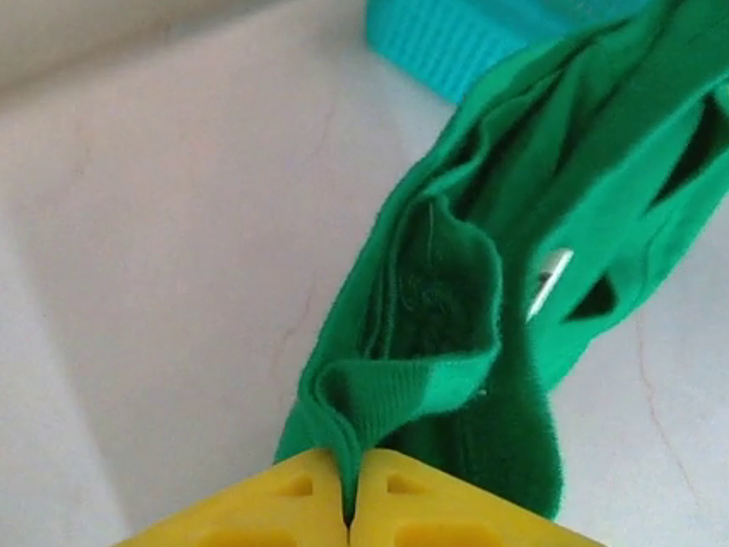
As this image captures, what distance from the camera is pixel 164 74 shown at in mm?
485

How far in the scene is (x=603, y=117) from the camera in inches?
5.46

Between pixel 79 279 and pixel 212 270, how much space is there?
0.255 feet

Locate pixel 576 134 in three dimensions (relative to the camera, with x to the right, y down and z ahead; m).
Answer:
(0.044, -0.029, 0.140)

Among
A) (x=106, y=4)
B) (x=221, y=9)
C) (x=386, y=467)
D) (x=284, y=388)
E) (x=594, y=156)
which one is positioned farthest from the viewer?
(x=221, y=9)

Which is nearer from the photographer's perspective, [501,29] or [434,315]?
[434,315]

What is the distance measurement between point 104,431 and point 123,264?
0.101 metres

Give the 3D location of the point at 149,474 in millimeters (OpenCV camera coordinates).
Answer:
(-111, 103, 345)

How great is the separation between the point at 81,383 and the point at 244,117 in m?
0.227

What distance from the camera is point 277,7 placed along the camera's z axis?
1.839 feet

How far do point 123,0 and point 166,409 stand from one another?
0.299 m

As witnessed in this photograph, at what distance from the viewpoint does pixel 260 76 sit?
1.687 feet

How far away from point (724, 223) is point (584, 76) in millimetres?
536

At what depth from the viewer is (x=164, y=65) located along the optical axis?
489mm

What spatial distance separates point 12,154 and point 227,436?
0.225 metres

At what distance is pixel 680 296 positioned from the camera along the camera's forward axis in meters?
0.538

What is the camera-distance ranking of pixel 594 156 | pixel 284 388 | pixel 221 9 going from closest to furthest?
pixel 594 156 < pixel 284 388 < pixel 221 9

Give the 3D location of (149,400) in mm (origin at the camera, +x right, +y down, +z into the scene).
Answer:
(-117, 69, 363)

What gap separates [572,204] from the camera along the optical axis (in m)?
0.128

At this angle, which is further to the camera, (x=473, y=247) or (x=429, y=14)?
(x=429, y=14)

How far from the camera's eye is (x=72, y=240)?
39.5 centimetres

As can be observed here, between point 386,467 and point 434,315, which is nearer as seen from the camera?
point 386,467

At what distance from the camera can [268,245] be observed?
437 millimetres
